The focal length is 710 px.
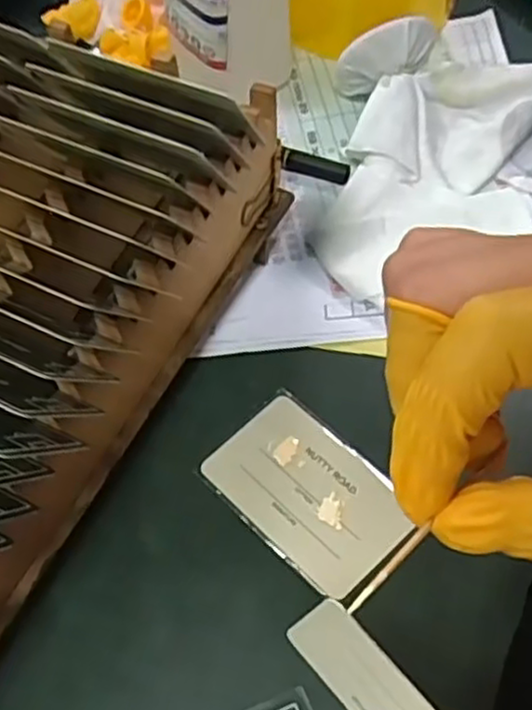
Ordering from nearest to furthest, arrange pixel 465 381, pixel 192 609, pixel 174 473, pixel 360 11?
pixel 465 381 < pixel 192 609 < pixel 174 473 < pixel 360 11

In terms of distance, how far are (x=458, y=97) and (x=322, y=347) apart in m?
0.162

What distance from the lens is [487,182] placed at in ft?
1.289

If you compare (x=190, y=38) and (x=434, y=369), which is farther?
(x=190, y=38)

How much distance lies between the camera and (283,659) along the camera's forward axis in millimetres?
268

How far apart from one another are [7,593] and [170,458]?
91 mm

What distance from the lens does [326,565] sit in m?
0.287

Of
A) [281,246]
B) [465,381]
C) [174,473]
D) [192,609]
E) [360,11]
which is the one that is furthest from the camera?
[360,11]

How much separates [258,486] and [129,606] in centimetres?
7.5

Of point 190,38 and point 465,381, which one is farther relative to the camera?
point 190,38

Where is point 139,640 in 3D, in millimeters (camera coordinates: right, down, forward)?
(-52, 118, 276)

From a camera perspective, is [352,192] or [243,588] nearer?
[243,588]

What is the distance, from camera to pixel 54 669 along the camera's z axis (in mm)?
268

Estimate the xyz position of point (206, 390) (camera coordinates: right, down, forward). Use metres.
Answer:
(-0.029, 0.018, 0.335)

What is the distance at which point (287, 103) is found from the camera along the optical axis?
0.432 metres

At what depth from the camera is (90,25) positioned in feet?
1.503

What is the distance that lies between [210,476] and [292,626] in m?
0.074

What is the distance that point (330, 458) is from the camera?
1.030ft

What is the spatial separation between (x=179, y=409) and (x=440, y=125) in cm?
21.3

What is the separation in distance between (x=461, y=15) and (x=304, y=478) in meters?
0.310

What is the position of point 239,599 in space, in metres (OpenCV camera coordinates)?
(-0.011, 0.102, 0.284)

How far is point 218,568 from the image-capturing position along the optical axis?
0.290m

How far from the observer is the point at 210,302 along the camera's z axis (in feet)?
1.097
